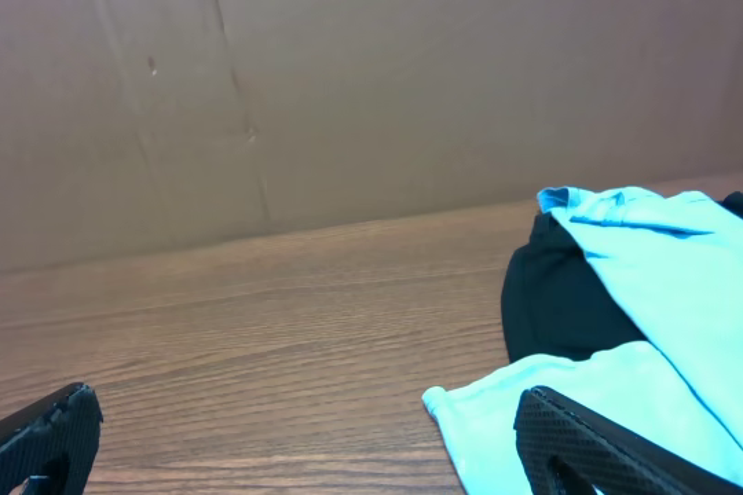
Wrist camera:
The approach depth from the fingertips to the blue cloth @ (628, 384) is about 159 mm.
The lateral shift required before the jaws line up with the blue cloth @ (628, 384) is 212 mm right.
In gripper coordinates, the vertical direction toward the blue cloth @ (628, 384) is down.
